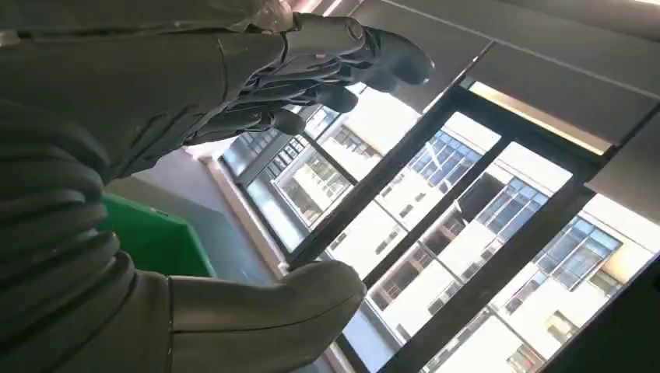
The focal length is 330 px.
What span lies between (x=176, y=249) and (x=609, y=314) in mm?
537

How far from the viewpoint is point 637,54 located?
5.979 feet

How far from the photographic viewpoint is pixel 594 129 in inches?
74.05

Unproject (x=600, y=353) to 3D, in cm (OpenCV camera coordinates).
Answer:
(17.7, 11.1, 22.1)

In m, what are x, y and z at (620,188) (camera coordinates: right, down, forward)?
(1.463, 0.004, 1.695)

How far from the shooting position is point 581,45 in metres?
1.998

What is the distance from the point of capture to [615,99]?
6.102 ft

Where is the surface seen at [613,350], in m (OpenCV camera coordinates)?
(0.184, 0.108, 0.218)

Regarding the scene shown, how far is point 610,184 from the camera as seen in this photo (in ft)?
5.657

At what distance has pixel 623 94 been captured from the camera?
1844mm

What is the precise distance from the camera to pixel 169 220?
1.742 ft

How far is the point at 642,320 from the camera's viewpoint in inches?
8.53

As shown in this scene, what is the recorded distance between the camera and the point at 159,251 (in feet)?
1.747
